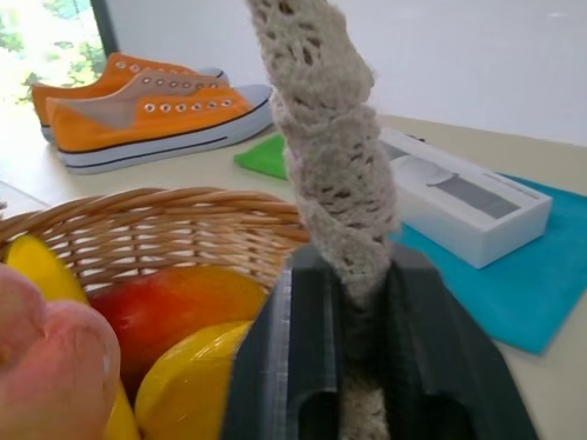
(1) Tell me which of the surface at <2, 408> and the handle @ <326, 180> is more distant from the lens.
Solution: The surface at <2, 408>
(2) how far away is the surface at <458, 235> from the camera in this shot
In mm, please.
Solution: 326 mm
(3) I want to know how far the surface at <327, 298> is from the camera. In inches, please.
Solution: 3 in
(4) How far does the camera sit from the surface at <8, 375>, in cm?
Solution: 12 cm
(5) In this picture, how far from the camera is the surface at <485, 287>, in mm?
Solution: 301 mm
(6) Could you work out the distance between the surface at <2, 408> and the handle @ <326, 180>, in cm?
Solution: 11 cm
